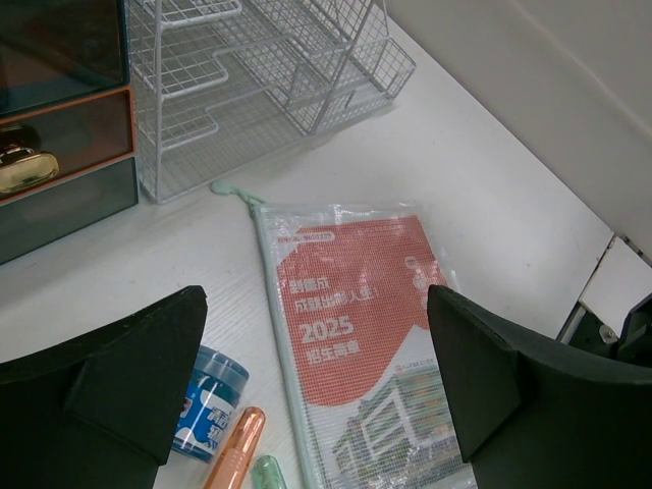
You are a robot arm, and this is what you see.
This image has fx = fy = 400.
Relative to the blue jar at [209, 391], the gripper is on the right.
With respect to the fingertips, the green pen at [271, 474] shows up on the left side of the frame.
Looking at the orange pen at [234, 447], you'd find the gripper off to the right in this shot.
